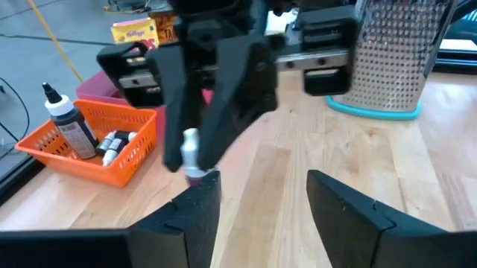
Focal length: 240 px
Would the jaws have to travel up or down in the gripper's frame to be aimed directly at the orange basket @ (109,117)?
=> Down.
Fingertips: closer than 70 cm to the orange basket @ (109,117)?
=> Yes.
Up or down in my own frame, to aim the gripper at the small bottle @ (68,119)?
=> Down.
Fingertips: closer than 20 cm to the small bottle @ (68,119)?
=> No.
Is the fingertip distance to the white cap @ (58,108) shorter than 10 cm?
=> No.
